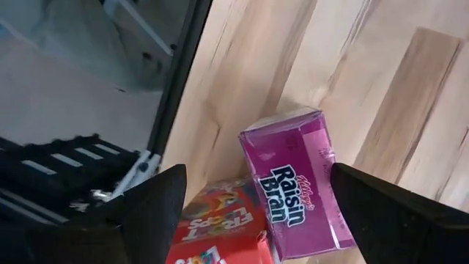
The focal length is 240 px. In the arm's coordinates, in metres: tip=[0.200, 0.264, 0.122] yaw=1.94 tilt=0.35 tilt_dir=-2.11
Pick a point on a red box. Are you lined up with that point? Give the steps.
Red box: pixel (219, 235)
Spot straight below the gripper: (263, 169)
Gap right in the picture ≈ -0.025 m
Gap up in the picture ≈ -0.041 m
Picture right, in the arm's axes = (cos(yaw), sin(yaw)) = (cos(1.94), sin(1.94)) = (-0.361, 0.933)
Picture up, in the arm's axes = (-sin(yaw), cos(yaw)) = (-0.933, -0.361)
Move = gap right * picture right + gap up * picture up = -0.025 * (-0.361, 0.933) + (-0.041) * (-0.933, -0.361) = (0.047, -0.009) m
Goal = tip + move = (0.200, 0.264) + (0.047, -0.009) = (0.247, 0.255) m
Distance to move = sqrt(0.047^2 + (-0.009)^2) = 0.048 m
Lined up (within 0.02 m)? 0.048 >= 0.02, so no
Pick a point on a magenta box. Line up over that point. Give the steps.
Magenta box: pixel (297, 182)
Spot straight below the gripper: (263, 169)
Gap right in the picture ≈ 0.016 m
Gap up in the picture ≈ -0.006 m
Picture right, in the arm's axes = (cos(yaw), sin(yaw)) = (cos(1.94), sin(1.94)) = (-0.361, 0.933)
Picture up, in the arm's axes = (-sin(yaw), cos(yaw)) = (-0.933, -0.361)
Move = gap right * picture right + gap up * picture up = 0.016 * (-0.361, 0.933) + (-0.006) * (-0.933, -0.361) = (0.000, 0.017) m
Goal = tip + move = (0.200, 0.264) + (0.000, 0.017) = (0.200, 0.281) m
Distance to move = sqrt(0.000^2 + 0.017^2) = 0.017 m
Lined up before moving (within 0.02 m)? 0.017 < 0.02, so yes
